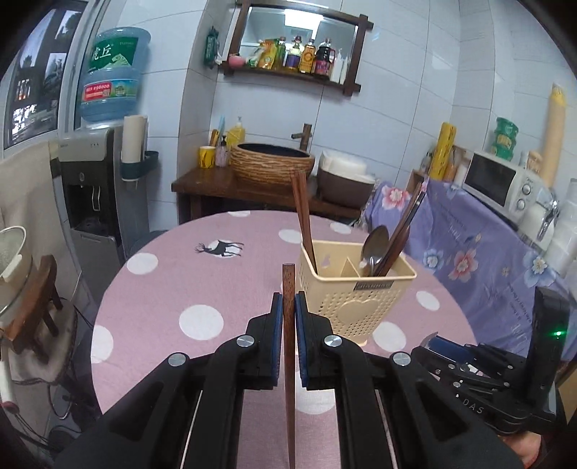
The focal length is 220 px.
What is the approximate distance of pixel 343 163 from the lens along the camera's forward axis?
2.514ft

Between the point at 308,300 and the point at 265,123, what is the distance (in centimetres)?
112.8

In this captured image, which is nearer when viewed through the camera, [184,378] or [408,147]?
[184,378]

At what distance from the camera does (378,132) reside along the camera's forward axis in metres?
1.123

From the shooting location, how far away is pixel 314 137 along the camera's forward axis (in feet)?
3.764

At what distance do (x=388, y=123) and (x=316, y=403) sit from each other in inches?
54.18

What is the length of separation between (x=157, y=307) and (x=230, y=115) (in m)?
1.110

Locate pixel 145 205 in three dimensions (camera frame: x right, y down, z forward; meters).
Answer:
(-0.677, -0.175, 0.875)

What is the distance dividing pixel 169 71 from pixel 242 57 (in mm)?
420

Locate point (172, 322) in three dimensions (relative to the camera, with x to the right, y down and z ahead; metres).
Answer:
(-0.180, 0.124, 0.291)

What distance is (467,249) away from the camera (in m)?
0.720

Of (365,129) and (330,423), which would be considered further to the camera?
(365,129)

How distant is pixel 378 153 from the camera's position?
46.94 inches

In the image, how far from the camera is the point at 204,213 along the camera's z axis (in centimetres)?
90.0

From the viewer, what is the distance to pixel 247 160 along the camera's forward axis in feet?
2.673

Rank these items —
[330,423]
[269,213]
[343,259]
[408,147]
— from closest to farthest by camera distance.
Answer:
[330,423], [343,259], [269,213], [408,147]

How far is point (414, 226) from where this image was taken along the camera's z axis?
86.9 cm
